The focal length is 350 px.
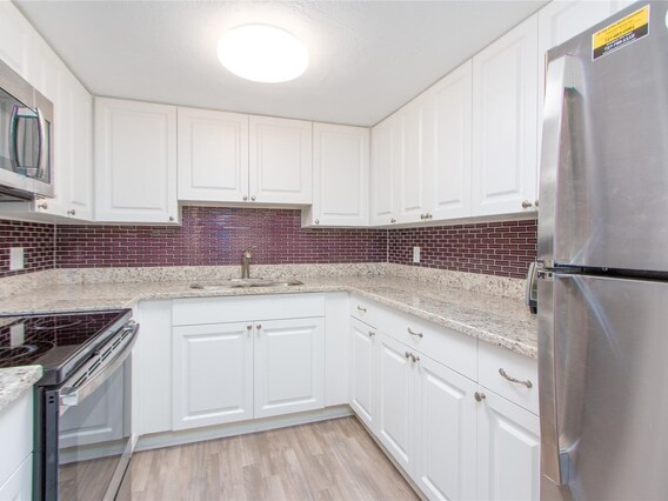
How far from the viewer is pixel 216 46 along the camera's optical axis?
5.30 ft

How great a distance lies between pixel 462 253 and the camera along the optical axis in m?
2.21

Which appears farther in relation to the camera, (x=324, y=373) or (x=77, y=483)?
(x=324, y=373)

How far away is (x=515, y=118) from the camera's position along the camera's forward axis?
1445 millimetres

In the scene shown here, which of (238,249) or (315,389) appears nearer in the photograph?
(315,389)

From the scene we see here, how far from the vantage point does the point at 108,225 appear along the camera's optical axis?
243cm

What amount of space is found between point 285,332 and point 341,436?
0.73 m

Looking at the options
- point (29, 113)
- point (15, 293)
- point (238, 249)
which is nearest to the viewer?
point (29, 113)

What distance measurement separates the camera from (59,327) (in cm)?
127

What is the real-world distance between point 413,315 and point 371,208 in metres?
1.31

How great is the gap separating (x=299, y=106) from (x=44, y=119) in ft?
4.73

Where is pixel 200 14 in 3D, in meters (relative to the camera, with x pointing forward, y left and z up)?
(1.40, 0.53, 0.94)

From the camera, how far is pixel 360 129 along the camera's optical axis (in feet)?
9.03

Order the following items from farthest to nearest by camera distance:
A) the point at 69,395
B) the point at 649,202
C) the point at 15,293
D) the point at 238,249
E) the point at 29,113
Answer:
1. the point at 238,249
2. the point at 15,293
3. the point at 29,113
4. the point at 69,395
5. the point at 649,202

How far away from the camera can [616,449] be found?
0.67m

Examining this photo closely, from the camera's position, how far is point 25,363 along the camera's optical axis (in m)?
0.90

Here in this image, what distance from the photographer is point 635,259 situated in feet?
2.07

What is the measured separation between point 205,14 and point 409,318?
5.08 ft

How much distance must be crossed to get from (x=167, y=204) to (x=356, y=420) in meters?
1.92

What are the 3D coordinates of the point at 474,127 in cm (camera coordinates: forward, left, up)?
(166, -67, 59)

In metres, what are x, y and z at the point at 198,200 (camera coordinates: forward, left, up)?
(2.41, 0.92, 0.34)

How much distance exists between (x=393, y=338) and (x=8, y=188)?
165cm

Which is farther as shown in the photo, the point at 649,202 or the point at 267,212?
the point at 267,212
